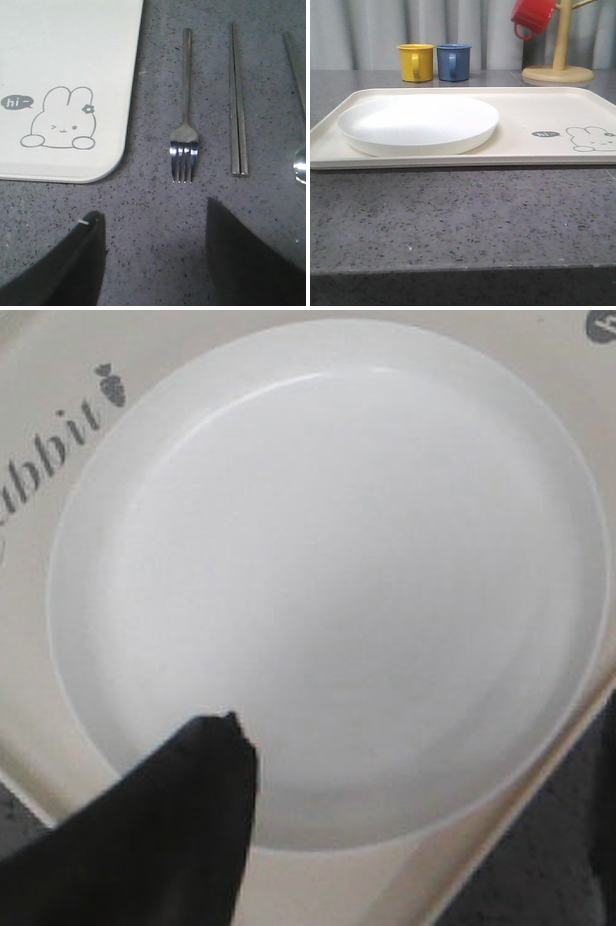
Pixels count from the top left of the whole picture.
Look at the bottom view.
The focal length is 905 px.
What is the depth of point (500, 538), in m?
0.31
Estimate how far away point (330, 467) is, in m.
0.32
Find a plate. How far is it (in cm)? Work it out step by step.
Pixel: (328, 569)
Edge pixels: (96, 453), (570, 709)
Size in pixels = √((570 − 96)² + (709 − 453)²) = 539 px
Actual size ≈ 18.1 cm
Distance from the camera = focal length × actual size ÷ size in pixels = 905 × 18.1 ÷ 539 = 30.4 cm
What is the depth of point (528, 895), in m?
0.28
